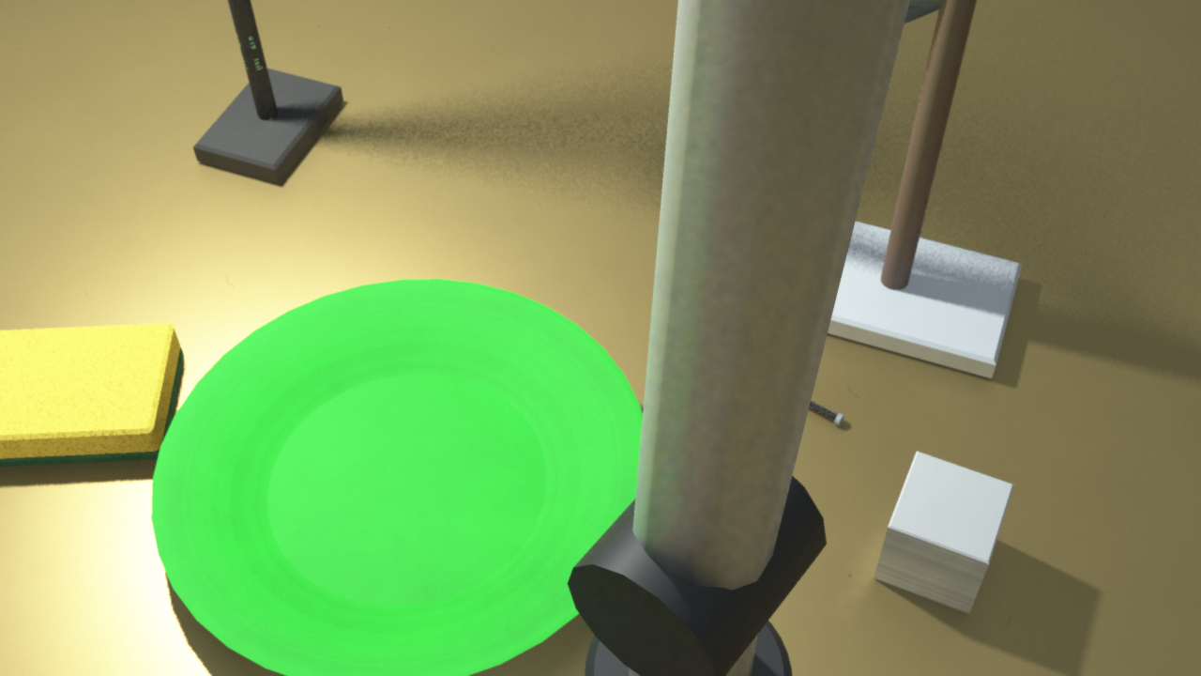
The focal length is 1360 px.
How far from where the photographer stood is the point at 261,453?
68.5cm

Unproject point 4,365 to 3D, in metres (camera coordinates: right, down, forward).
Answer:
(-0.307, 0.014, 0.699)

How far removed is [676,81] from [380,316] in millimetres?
435

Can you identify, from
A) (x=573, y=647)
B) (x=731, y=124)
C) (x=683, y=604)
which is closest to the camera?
(x=731, y=124)

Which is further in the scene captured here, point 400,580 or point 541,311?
point 541,311

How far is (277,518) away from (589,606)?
220 mm

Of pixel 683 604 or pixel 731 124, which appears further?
pixel 683 604

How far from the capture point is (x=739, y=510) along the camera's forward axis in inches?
17.05

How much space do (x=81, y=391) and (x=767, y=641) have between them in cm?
36.5

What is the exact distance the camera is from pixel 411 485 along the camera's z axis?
67.4cm

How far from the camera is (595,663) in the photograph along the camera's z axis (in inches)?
22.73

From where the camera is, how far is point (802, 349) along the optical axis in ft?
1.234

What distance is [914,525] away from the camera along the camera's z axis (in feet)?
1.994

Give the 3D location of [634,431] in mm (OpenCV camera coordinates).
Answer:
(17, 46, 673)

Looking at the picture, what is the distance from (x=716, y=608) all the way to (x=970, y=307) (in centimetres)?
32.6

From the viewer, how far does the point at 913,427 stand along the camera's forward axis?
70.0cm

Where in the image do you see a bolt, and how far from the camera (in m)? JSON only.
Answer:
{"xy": [828, 413], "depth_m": 0.701}

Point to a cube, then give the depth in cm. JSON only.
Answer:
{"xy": [943, 531], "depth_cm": 60.5}

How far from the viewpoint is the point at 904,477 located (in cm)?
68.0
